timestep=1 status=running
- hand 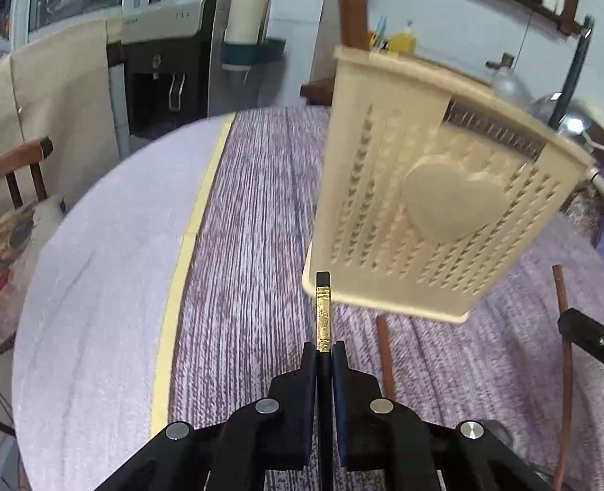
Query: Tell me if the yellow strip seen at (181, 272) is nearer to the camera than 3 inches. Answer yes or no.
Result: No
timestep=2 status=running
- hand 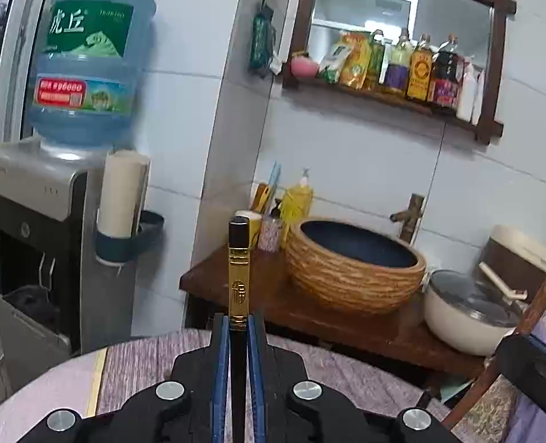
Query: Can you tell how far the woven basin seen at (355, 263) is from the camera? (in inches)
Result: Roughly 29.6 inches.
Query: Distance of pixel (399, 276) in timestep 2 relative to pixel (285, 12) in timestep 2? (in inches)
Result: 35.4 inches
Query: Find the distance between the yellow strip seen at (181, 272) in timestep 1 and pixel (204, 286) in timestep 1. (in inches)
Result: Straight line: 0.9 inches.
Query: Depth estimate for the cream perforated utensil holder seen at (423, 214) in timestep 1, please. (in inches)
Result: 5.4 inches or so.
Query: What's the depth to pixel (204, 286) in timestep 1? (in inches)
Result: It's about 7.6 inches away.
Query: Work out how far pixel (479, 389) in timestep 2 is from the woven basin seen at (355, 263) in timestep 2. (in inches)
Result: Roughly 24.9 inches in a straight line.
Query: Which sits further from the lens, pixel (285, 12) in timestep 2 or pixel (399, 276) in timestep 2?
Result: The more distant is pixel (285, 12) in timestep 2.
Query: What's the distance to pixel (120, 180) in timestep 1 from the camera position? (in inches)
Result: I'd say 11.1 inches.
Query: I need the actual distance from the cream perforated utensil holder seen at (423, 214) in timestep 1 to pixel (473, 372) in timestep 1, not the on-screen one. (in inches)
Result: That's roughly 4.8 inches.
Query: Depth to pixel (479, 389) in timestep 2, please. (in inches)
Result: Somewhere near 4.9 inches.
